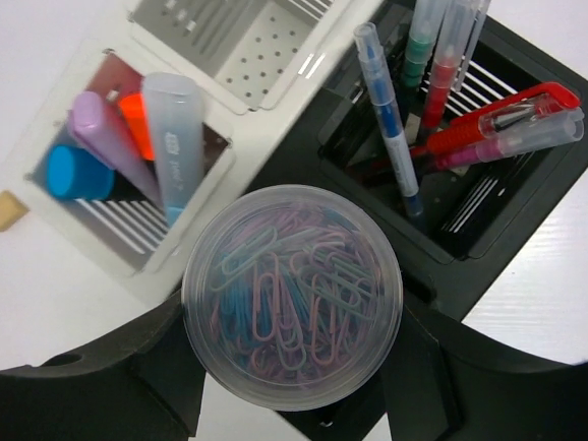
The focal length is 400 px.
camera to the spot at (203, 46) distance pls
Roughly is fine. The spot at (203, 46) lies at roughly 25 centimetres from the camera.
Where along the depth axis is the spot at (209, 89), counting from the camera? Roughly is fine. In camera coordinates, the spot at (209, 89) has a depth of 18 centimetres.
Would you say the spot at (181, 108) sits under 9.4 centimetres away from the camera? No
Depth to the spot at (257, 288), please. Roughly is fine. The estimated depth of the spot at (257, 288) from the camera is 11 centimetres.
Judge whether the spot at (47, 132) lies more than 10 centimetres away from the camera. Yes
